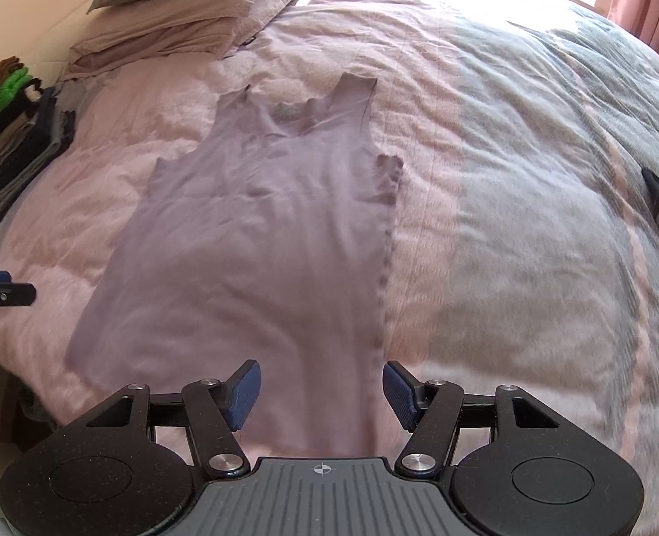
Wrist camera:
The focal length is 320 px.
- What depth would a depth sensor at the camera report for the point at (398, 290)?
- around 30.3 centimetres
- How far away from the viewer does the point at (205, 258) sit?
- around 33.6 centimetres
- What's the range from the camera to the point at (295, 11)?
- around 63.4 centimetres
